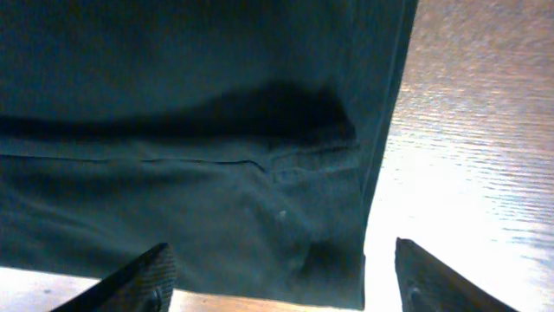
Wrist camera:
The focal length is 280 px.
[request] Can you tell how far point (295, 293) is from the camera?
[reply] about 19.5 centimetres
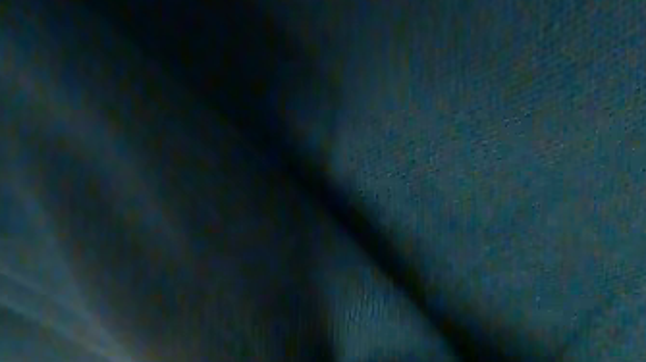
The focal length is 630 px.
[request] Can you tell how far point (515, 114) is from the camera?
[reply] about 9.8 centimetres
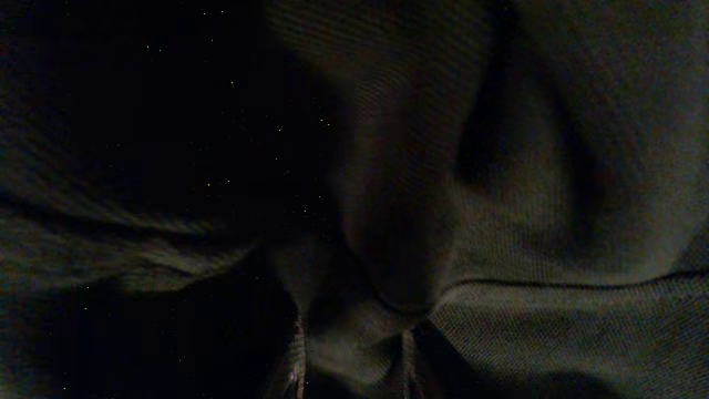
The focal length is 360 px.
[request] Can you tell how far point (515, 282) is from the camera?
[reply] about 8.9 centimetres
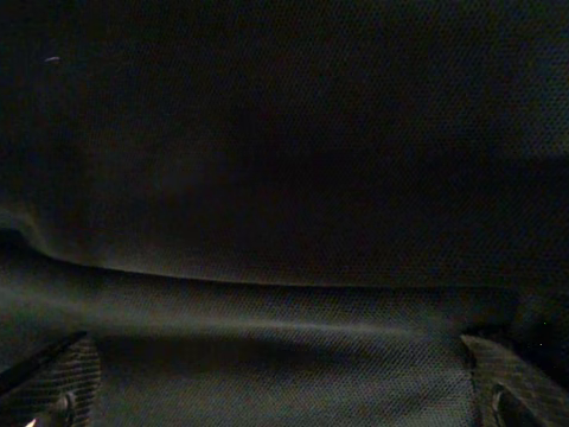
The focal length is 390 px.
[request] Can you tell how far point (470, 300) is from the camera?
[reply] about 8.9 centimetres
